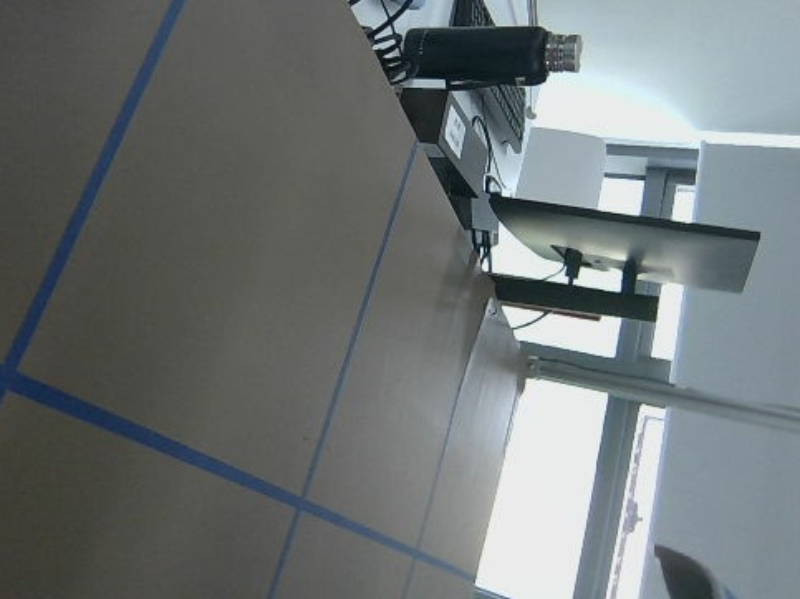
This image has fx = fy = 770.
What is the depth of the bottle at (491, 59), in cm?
99.6
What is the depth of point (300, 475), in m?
0.695
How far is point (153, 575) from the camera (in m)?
0.518
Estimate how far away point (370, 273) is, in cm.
78.0
